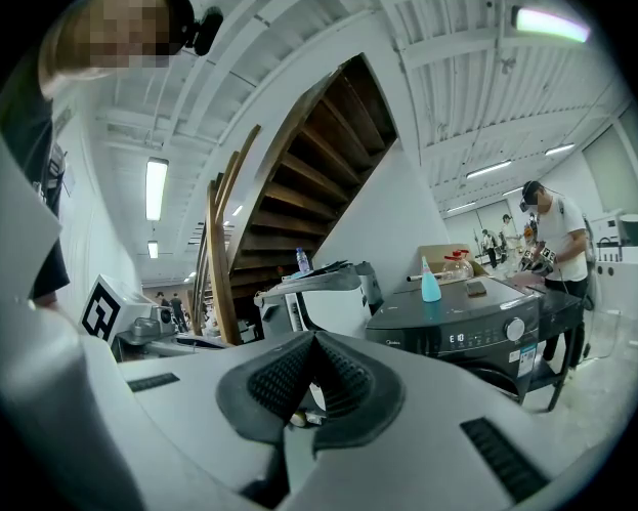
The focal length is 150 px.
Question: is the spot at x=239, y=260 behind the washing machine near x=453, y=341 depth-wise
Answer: yep

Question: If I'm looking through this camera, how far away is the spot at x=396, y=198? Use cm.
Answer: approximately 176.7 centimeters

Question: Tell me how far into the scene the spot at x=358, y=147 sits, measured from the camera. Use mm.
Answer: approximately 1432 millimeters

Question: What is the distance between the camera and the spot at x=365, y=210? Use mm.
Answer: approximately 1949 millimeters

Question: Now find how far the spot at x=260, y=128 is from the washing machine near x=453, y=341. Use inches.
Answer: approximately 70.6 inches

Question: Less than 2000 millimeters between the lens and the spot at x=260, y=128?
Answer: yep

